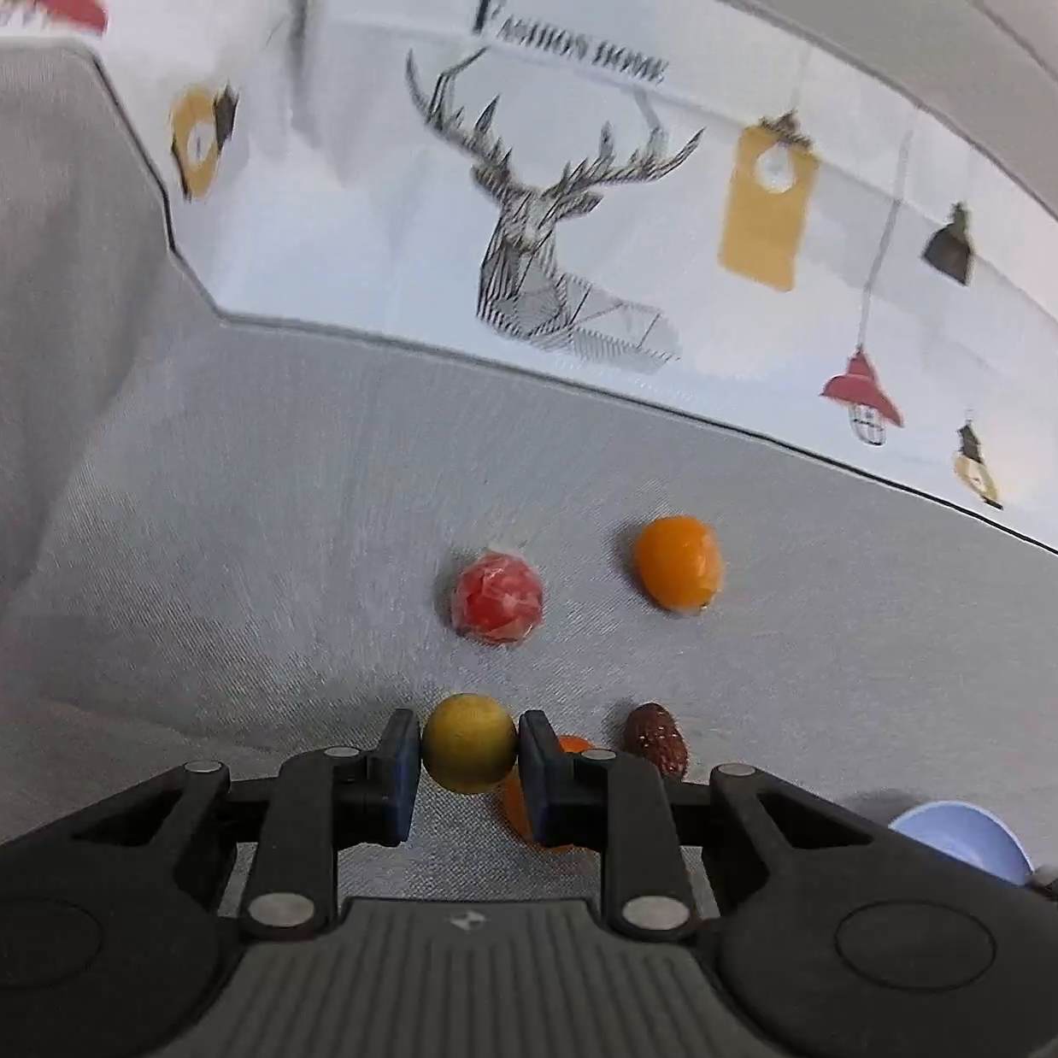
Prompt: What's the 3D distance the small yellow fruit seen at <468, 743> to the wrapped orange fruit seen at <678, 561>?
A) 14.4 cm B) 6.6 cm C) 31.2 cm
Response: A)

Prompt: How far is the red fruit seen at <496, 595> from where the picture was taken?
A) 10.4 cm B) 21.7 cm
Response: B)

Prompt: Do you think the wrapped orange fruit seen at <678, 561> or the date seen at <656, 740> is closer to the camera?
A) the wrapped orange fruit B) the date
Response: B)

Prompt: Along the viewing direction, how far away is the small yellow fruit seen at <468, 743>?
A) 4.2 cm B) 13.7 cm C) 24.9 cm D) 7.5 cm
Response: B)

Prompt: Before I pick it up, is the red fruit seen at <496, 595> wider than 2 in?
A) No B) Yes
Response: A)

